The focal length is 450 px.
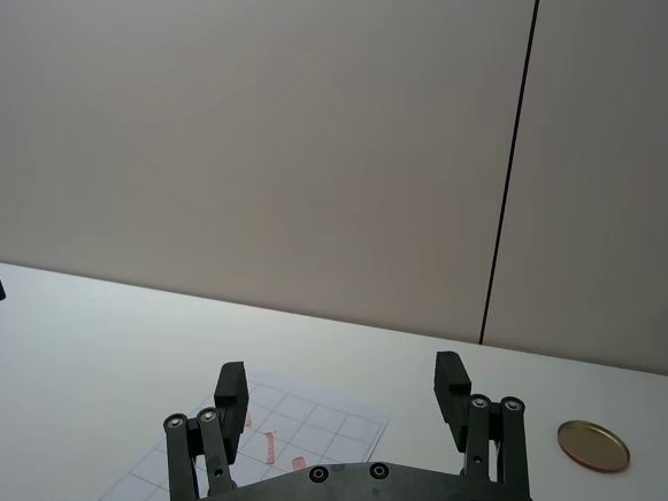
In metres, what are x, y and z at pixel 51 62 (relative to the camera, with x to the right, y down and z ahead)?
(-0.407, -0.271, 0.643)

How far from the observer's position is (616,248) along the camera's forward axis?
20.29 inches

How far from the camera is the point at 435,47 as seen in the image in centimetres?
49.6

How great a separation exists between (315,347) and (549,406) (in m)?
0.28

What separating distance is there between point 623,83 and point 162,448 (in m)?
0.59

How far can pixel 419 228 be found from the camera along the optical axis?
57.5cm

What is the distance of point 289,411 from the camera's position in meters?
0.49

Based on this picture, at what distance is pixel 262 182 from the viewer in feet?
2.02

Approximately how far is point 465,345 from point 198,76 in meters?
0.50

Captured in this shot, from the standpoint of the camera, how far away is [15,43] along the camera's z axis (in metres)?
0.65

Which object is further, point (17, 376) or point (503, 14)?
point (17, 376)

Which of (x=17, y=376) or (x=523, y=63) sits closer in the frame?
(x=523, y=63)

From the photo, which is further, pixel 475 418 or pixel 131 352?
pixel 131 352

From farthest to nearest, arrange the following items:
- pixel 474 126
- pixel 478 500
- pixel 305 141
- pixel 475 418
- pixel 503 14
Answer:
pixel 305 141
pixel 474 126
pixel 503 14
pixel 475 418
pixel 478 500

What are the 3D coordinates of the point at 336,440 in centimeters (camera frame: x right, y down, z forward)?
(0.2, 19.3, 45.6)

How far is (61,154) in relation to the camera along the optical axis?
697 mm

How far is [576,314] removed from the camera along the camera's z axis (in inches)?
21.91

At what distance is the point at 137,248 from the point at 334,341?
0.36 m

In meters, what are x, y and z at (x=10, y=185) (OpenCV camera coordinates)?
(-0.546, -0.110, 0.752)

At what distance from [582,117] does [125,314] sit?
0.65 metres

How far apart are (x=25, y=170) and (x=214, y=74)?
1.298 feet

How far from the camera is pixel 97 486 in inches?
15.99

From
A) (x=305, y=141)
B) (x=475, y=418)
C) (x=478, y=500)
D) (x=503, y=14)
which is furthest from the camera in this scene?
(x=305, y=141)
